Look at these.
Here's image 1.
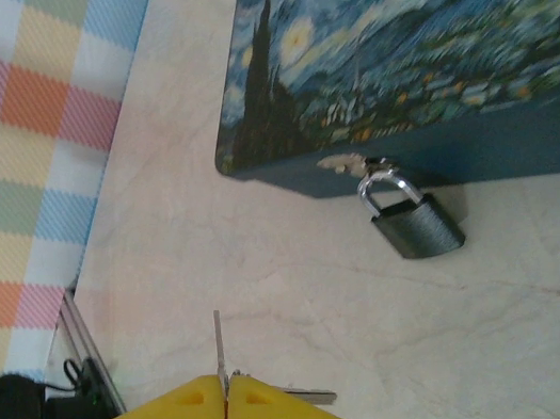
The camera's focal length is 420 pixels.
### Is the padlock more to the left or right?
Right.

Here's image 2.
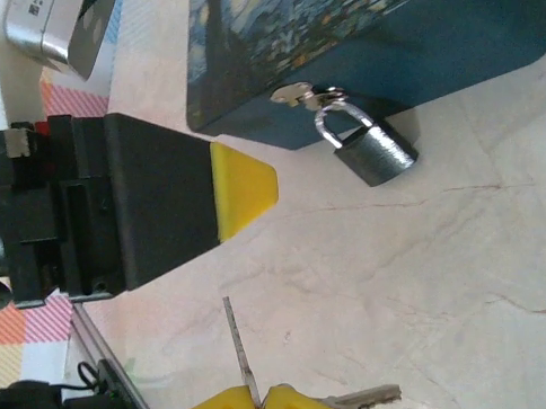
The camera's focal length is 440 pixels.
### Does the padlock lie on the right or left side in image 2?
Right.

